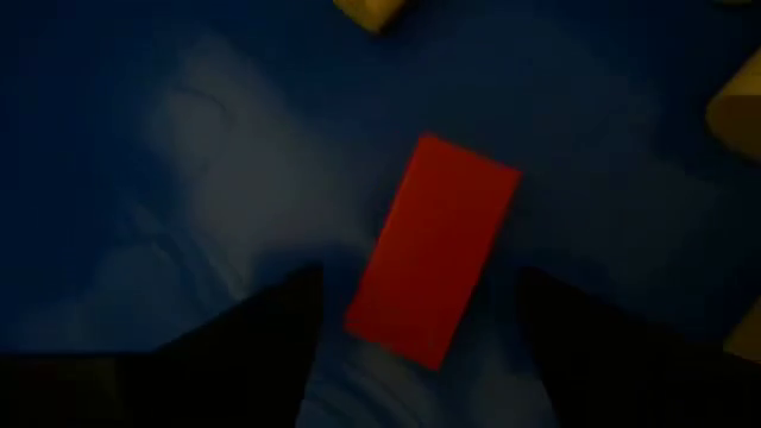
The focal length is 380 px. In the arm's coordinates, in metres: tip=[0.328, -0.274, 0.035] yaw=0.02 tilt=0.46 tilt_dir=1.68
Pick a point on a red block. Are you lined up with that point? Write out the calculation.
Red block: pixel (434, 252)
Spot straight below the gripper: (422, 280)
Error right in the image ≈ 0.002 m
Error up in the image ≈ 0.008 m
Image right, in the arm's axes = (cos(yaw), sin(yaw)) = (cos(0.02), sin(0.02)) = (1.000, 0.020)
Image up, in the arm's axes = (-sin(yaw), cos(yaw)) = (-0.020, 1.000)
Move = error right × image right + error up × image up = 0.002 × (1.000, 0.020) + 0.008 × (-0.020, 1.000) = (0.002, 0.008) m
Goal = tip + move = (0.328, -0.274) + (0.002, 0.008) = (0.330, -0.266) m
Length of the move = √(0.002² + 0.008²) = 0.008 m
Lined up (within 0.02 m)? 0.008 < 0.02, so yes
